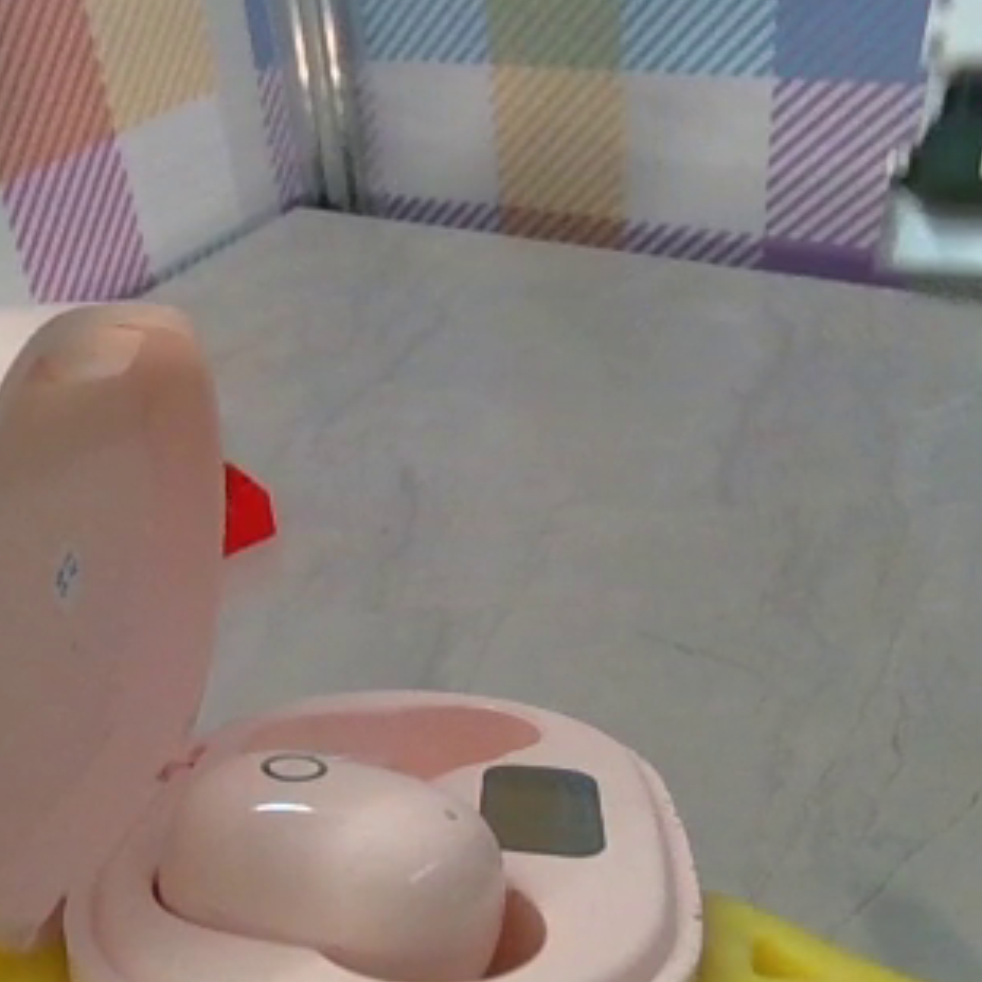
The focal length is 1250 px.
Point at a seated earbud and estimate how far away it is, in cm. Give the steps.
Position in the image: (351, 859)
Endpoints: (175, 812), (504, 910)
Size in the image = √((504 − 175)² + (910 − 812)²) = 343 px
True size ≈ 2.0 cm
Distance from the camera = focal length × true size / size in the image = 1250 × 2.0 / 343 = 7.3 cm
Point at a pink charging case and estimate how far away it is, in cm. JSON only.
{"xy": [11, 579], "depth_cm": 7.4}
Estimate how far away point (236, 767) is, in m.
0.08
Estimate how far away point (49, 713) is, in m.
0.08
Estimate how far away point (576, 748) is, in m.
0.10
